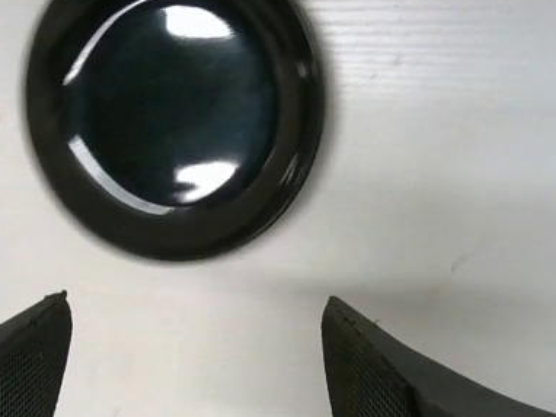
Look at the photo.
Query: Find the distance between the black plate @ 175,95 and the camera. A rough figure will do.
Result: roughly 11 in
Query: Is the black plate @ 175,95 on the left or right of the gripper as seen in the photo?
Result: left
